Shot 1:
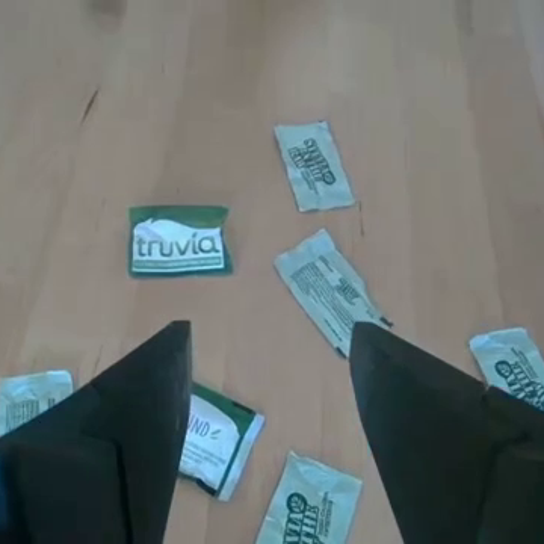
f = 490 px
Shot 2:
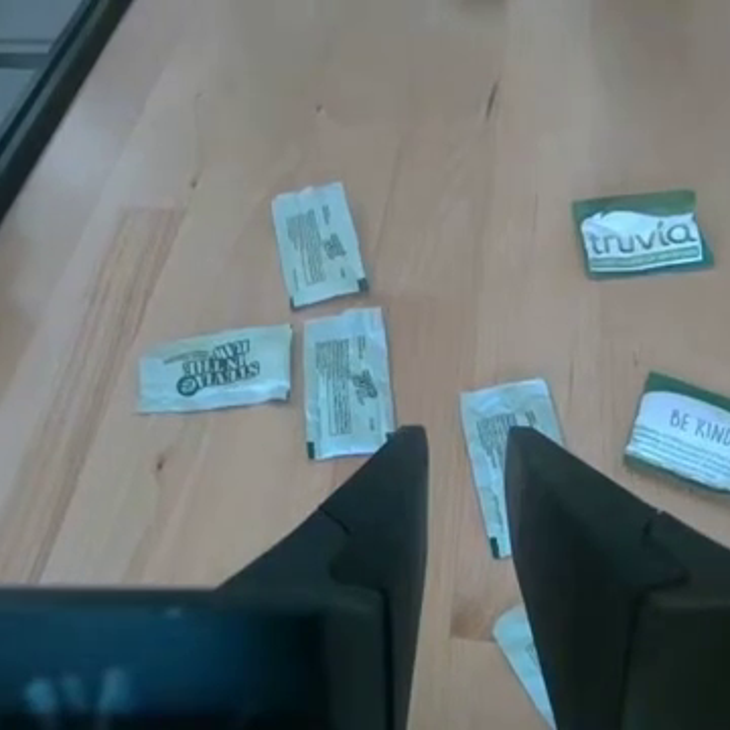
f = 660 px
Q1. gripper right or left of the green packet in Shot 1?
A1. Right

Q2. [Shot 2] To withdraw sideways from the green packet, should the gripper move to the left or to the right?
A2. Left

